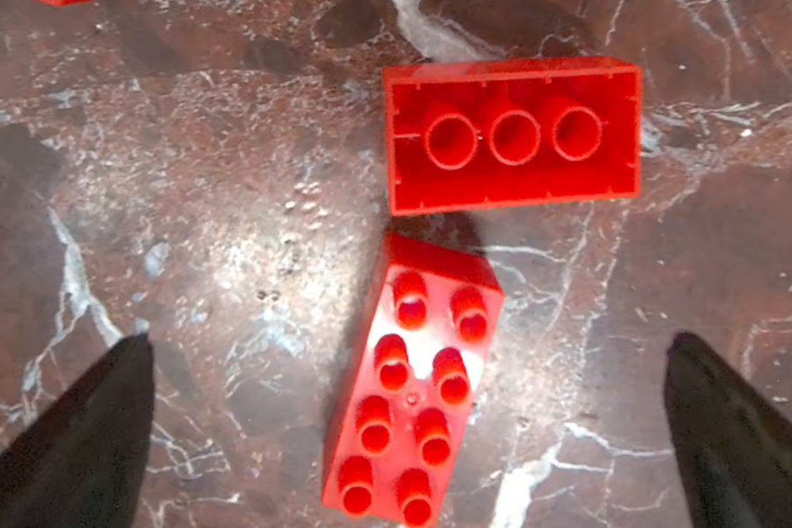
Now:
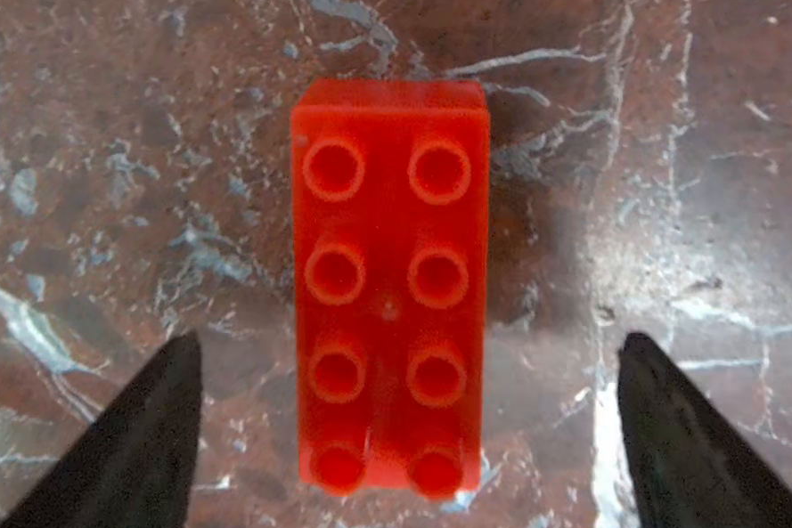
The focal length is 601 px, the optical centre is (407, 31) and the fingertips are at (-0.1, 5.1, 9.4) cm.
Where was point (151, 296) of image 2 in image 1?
[225, 352]
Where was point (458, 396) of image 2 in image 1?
[444, 465]
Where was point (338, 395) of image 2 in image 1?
[372, 453]
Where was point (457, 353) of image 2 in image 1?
[452, 438]
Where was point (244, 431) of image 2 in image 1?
[261, 462]
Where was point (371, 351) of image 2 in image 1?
[400, 428]
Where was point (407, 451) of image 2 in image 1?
[402, 496]
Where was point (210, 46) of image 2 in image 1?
[322, 193]
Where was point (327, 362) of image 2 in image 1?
[371, 430]
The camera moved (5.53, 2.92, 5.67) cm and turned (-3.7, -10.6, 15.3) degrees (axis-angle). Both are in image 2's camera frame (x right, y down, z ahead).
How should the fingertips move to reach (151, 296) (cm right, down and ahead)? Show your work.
Same point in image 1: (225, 352)
Lens distortion: small
Without the rotation = (225, 352) rotated by (3.7, 10.6, -15.3) degrees = (424, 317)
Shift in x = 424 − 151 = 273 px
Pixels from centre = 424 − 407 = 17 px
Depth = (focal length × move right − pixels from centre × move ahead) / shift = (601 × 5.53 − 17 × 5.67) / 273 = (3323.53 − 96.39) / 273 = 3227.14 / 273 = 11.8 cm
Right of the camera ≈ -5.0 cm
Down from the camera ≈ 4.9 cm
Offset = (right, down, depth) − fingertips = (-5.0, 4.9, 11.8) − (-0.1, 5.1, 9.4) = (-4.9, -0.2, 2.4) cm
Between the fingers? no
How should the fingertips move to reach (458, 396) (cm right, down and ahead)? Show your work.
Same point in image 1: (444, 465)
Lens distortion: small
Without the rotation = (444, 465) rotated by (3.7, 10.6, -15.3) degrees = (663, 387)
Shift in x = 663 − 458 = 205 px
Pixels from centre = 663 − 407 = 256 px
Depth = (focal length × move right − pixels from centre × move ahead) / shift = (601 × 5.53 − 256 × 5.67) / 205 = (3323.53 − 1451.52) / 205 = 1872.01 / 205 = 9.1 cm
Right of the camera ≈ 0.8 cm
Down from the camera ≈ 5.2 cm
Offset = (right, down, depth) − fingertips = (0.8, 5.2, 9.1) − (-0.1, 5.1, 9.4) = (0.9, 0.1, -0.3) cm
Between the fingers? yes
